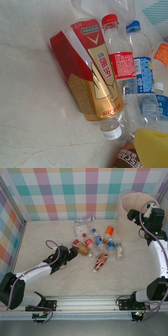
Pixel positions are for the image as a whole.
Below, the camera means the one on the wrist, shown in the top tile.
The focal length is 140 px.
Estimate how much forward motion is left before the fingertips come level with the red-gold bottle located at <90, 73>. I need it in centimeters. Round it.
about 10cm

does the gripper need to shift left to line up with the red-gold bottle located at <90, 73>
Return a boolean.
false

